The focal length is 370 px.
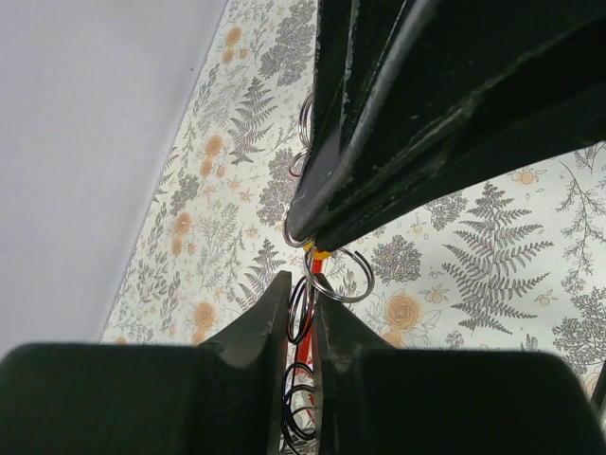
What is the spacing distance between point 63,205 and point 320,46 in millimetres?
658

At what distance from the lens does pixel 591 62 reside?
0.159ft

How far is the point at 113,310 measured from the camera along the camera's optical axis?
0.71m

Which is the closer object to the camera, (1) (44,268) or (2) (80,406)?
(2) (80,406)

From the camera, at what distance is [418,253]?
42.0 centimetres

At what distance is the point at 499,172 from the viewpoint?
0.07 m

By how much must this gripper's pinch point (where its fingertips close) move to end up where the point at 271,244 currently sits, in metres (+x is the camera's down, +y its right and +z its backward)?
(-0.002, -0.045, -0.385)

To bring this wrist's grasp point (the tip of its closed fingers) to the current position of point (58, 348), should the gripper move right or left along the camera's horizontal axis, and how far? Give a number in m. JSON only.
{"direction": "left", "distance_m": 0.020}

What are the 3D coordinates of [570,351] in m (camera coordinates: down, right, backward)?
(0.108, 0.241, -0.331)

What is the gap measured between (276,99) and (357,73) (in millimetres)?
542

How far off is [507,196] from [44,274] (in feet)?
2.31

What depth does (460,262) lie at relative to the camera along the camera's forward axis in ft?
1.30

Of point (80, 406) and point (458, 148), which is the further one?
point (458, 148)

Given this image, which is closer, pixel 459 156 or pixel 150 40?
pixel 459 156

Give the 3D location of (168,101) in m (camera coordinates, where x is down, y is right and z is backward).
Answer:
(-0.252, -0.264, -0.705)

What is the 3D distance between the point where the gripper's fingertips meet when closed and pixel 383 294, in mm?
303

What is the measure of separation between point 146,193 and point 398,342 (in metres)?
0.55

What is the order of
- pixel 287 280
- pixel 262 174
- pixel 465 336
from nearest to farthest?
1. pixel 287 280
2. pixel 465 336
3. pixel 262 174

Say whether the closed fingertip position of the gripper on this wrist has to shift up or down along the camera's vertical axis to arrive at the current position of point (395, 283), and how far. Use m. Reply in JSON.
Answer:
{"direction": "down", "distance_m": 0.041}

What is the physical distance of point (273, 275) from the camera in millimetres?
521

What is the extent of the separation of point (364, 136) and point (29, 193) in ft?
2.19

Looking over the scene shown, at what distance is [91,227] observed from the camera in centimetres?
65.9

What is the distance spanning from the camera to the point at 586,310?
330 mm

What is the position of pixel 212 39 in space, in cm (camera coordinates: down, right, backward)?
(-37.7, -18.1, -71.3)

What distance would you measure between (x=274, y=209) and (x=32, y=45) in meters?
0.42

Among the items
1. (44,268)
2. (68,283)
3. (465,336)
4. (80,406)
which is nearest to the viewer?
(80,406)

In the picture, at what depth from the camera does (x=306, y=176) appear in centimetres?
10.4
